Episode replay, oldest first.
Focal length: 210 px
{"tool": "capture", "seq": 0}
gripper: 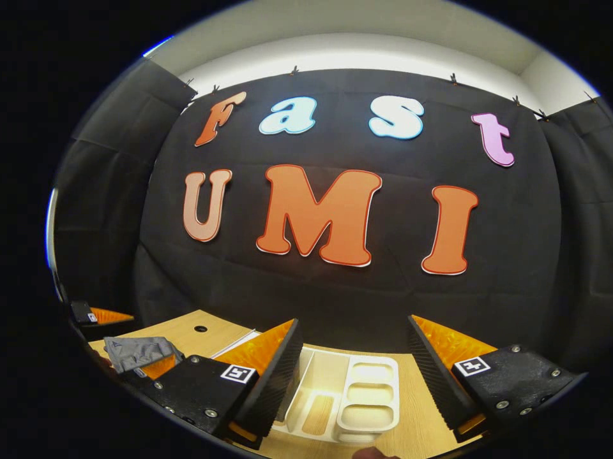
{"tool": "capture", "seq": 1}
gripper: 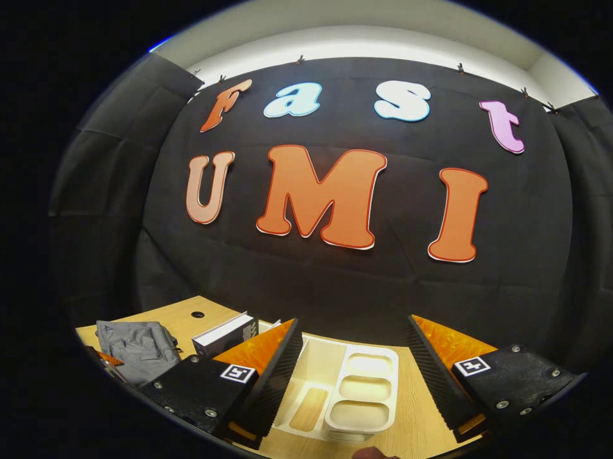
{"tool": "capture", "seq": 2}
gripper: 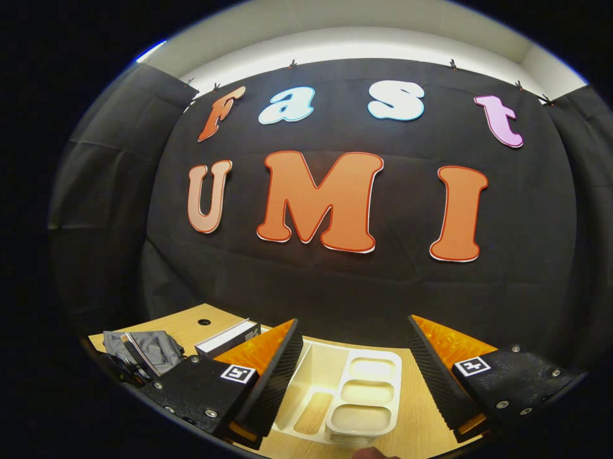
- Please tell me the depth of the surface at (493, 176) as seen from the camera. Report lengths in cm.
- 36.9 centimetres
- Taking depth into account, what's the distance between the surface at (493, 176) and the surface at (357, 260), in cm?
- 48.4 centimetres
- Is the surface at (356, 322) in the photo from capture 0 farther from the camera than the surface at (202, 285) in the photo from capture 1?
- nope
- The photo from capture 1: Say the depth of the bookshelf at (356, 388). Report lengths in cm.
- 21.4 centimetres
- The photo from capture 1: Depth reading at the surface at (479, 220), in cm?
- 40.2 centimetres
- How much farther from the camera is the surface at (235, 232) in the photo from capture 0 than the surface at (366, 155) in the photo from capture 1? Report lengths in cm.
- 17.4 centimetres
